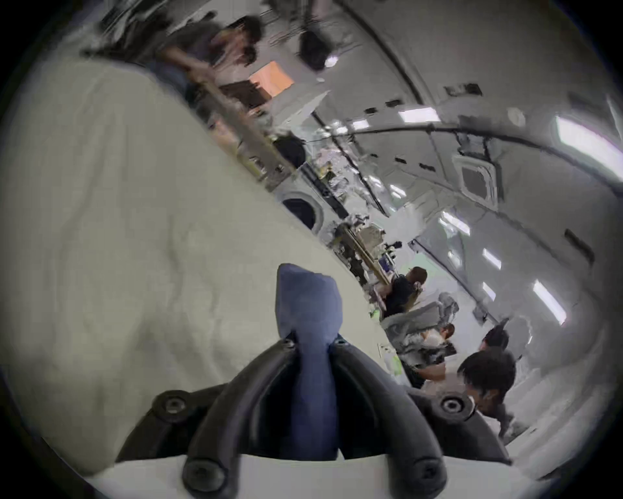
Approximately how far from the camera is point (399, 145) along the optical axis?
6.980m

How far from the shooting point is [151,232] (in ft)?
0.660

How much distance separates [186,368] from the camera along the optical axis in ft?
0.461

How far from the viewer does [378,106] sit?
5.797m

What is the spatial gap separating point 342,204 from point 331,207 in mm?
98

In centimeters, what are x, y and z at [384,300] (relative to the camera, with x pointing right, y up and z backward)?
(68.0, -47.4, -160.0)

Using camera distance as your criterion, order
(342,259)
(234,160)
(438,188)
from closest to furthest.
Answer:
(234,160), (342,259), (438,188)

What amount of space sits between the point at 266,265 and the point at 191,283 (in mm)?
224

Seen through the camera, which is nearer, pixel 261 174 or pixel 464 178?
pixel 261 174

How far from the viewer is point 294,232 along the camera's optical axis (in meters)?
0.861

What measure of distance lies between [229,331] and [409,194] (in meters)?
8.435

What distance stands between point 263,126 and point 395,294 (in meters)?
1.761

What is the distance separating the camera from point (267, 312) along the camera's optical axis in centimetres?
32.9

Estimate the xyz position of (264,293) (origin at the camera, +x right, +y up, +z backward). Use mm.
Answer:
(-95, -89, -362)

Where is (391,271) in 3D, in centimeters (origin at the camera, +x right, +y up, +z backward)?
(104.2, -27.5, -227.8)

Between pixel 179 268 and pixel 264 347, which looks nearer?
pixel 179 268

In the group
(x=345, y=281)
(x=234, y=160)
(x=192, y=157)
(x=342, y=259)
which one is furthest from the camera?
(x=342, y=259)

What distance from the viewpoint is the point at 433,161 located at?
5.774 m

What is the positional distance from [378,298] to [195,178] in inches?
58.38

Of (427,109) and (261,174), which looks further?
(427,109)

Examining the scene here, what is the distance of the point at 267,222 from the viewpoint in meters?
0.637

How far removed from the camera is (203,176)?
427mm

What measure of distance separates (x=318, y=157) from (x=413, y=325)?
1.649 meters
